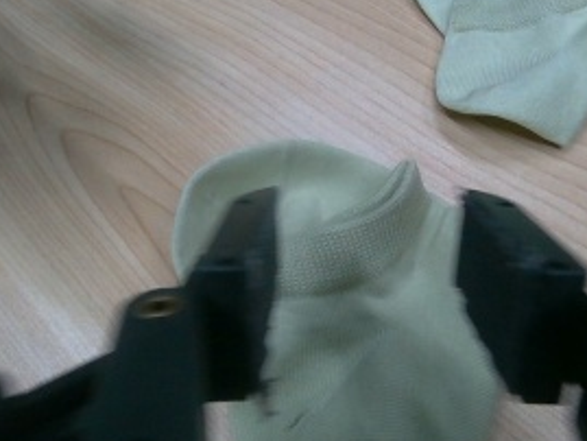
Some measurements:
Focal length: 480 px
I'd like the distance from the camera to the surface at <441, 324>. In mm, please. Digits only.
127
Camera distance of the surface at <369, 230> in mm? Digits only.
134
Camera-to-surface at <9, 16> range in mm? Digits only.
225
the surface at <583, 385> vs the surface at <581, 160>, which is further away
surface at <581, 160>
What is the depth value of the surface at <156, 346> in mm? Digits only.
63
